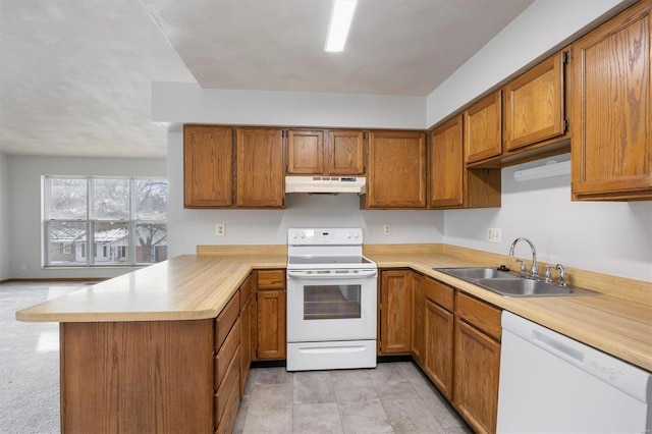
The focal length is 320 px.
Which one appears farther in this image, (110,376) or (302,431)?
(302,431)

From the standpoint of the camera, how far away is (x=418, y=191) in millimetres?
3029

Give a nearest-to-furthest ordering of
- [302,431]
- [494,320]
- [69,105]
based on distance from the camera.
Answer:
[494,320] → [302,431] → [69,105]

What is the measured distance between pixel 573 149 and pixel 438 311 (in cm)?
127

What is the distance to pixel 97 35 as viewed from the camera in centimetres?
231

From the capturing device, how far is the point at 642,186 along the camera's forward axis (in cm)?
118

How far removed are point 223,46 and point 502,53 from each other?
1.77 meters

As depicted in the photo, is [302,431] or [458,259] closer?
[302,431]

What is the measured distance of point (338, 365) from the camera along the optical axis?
2.61 m

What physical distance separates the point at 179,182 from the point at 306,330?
1841mm

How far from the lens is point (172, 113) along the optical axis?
9.17 feet

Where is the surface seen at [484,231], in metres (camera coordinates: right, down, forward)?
(1.31, 0.12, 2.64)

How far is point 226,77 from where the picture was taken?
2.61 m

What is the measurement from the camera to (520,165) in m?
2.25

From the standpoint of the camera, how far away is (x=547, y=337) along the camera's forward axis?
1255 mm

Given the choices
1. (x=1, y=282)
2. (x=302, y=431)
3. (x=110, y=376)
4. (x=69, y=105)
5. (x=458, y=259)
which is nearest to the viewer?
(x=110, y=376)

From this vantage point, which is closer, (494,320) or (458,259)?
(494,320)

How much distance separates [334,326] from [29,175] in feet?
23.0

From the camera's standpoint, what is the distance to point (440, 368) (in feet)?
7.14

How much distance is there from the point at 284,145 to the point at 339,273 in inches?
49.2

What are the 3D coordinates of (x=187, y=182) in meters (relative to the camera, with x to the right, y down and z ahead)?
(-1.22, -0.30, 2.83)

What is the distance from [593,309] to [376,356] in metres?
1.68

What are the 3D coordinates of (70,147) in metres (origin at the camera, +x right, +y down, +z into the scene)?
(-4.45, -1.22, 5.59)
